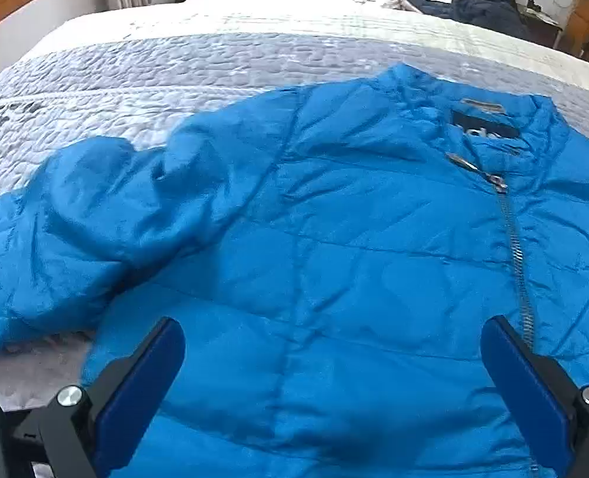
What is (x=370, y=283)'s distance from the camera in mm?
194

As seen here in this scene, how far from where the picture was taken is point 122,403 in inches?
2.92

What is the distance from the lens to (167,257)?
0.19 meters

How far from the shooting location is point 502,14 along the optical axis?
1.754ft

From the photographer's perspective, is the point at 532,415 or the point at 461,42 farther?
the point at 461,42

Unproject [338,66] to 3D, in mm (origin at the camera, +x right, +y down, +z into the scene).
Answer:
(44, -188, 364)

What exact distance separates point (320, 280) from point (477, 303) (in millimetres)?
89

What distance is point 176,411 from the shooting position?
5.78 inches

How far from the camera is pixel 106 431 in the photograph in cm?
6.5

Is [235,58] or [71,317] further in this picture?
[235,58]

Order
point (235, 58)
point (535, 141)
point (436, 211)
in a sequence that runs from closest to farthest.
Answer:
point (436, 211) < point (535, 141) < point (235, 58)

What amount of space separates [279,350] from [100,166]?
172 millimetres

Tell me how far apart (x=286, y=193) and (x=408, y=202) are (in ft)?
0.26

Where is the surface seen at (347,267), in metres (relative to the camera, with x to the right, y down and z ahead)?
(0.029, 0.016, 0.201)

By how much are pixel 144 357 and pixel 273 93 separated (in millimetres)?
257

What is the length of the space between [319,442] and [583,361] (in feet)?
0.51

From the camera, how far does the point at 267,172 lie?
24.3 centimetres

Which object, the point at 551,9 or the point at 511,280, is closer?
the point at 511,280

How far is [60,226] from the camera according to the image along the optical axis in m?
0.18

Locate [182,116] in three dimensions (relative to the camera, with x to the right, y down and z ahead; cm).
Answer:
(-10.3, -10.9, 30.9)

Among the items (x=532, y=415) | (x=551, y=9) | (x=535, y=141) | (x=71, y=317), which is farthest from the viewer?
(x=551, y=9)

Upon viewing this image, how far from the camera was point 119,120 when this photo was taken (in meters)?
0.31

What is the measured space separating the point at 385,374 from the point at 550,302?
114 millimetres
